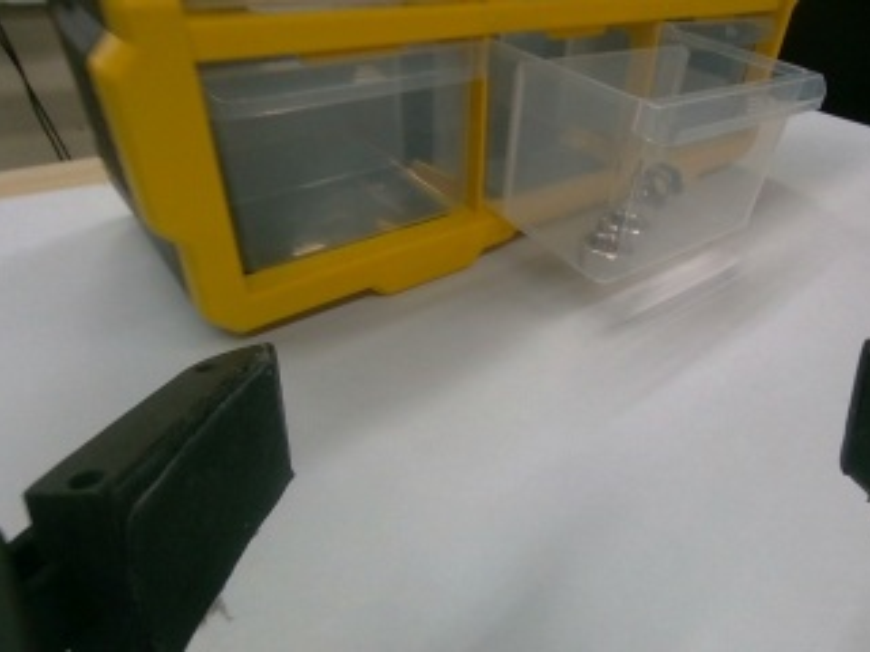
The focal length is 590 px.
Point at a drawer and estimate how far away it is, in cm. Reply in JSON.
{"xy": [651, 150], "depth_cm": 21.3}
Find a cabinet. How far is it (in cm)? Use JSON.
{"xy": [341, 164], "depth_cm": 24.4}
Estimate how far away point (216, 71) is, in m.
0.185
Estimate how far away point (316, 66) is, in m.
0.207
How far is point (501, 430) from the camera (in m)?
0.217
